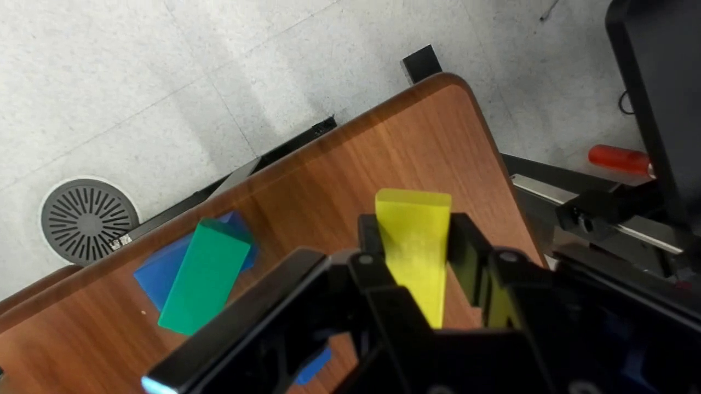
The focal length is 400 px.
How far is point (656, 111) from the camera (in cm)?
24.5
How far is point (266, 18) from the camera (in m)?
0.901
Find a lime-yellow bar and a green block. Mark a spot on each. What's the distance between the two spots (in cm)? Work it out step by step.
Lime-yellow bar: pixel (412, 212), depth: about 15.5 cm
Green block: pixel (215, 256), depth: about 19.2 cm
Offset in the image plane: about 9.1 cm
Depth offset = 19.2 - 15.5 = 3.7 cm
Total distance = sqrt(offset in the image plane^2 + depth offset^2) = sqrt(9.1^2 + 3.7^2) = 9.8 cm
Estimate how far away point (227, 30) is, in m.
0.898
